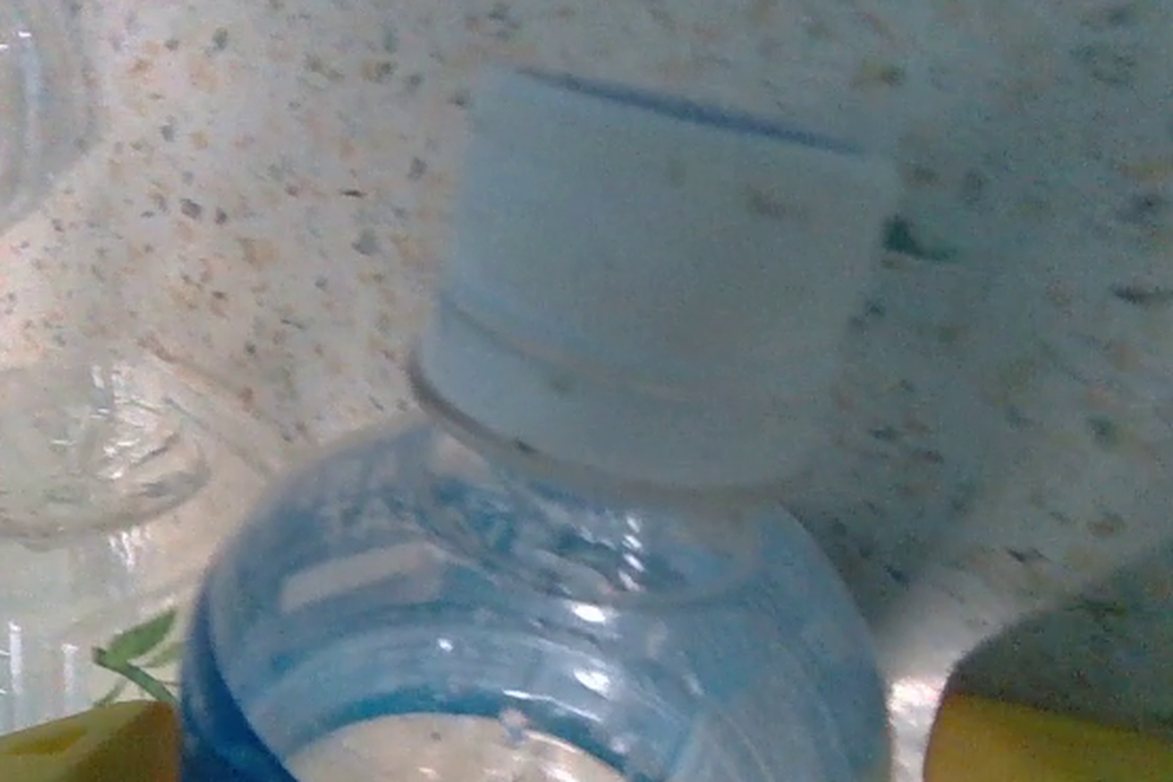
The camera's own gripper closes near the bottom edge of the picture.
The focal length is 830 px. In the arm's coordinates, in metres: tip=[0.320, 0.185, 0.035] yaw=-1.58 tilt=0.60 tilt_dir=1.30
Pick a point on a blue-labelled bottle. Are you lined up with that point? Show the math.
Blue-labelled bottle: at (530, 679)
Going straight down, the gripper lands at: (592, 707)
Offset right in the picture ≈ -0.008 m
Offset up in the picture ≈ 0.002 m
Picture right, in the arm's axes = (cos(yaw), sin(yaw)) = (cos(-1.58), sin(-1.58)) = (-0.009, -1.000)
Picture up, in the arm's axes = (-sin(yaw), cos(yaw)) = (1.000, -0.009)
Move = offset right * picture right + offset up * picture up = -0.008 * (-0.009, -1.000) + 0.002 * (1.000, -0.009) = (0.002, 0.008) m
Target = tip + move = (0.320, 0.185) + (0.002, 0.008) = (0.322, 0.193) m
Distance to move = sqrt(0.002^2 + 0.008^2) = 0.008 m
Lined up (within 0.02 m)? 0.008 < 0.02, so yes
